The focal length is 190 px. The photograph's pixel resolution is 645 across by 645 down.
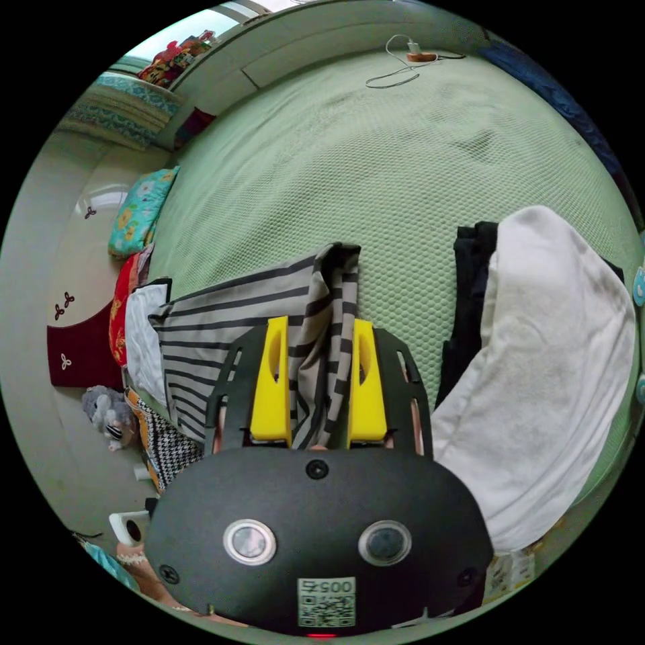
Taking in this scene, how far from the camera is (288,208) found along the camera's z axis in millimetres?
302

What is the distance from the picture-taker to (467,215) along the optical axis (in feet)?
0.579

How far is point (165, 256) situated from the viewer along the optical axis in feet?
1.916

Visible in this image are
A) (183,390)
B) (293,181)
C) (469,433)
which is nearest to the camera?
(469,433)

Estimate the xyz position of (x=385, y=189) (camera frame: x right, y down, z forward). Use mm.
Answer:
(91, -201, 229)

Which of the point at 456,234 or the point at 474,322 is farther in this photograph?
the point at 456,234

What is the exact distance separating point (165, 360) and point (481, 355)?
705mm

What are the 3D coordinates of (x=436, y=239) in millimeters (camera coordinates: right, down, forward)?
(140, -106, 197)

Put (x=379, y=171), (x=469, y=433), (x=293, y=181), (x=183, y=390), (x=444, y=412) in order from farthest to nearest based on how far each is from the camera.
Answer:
1. (x=183, y=390)
2. (x=293, y=181)
3. (x=379, y=171)
4. (x=444, y=412)
5. (x=469, y=433)

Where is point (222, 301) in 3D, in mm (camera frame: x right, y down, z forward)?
(-209, -48, 352)

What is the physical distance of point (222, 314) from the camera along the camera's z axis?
0.348 m

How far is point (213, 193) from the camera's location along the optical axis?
17.53 inches

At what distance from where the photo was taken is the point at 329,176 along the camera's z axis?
272mm

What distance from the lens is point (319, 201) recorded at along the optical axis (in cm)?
27.7

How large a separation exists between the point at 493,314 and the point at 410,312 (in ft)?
0.373

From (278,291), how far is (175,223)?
73.8 cm

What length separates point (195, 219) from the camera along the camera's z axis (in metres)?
0.475

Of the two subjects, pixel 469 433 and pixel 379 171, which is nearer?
pixel 469 433

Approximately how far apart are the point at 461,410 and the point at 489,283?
9.4 centimetres

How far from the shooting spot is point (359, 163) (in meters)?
0.249

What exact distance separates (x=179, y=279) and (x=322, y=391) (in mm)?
570

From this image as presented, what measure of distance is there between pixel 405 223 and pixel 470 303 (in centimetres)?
13.6

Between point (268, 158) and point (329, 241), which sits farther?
point (268, 158)
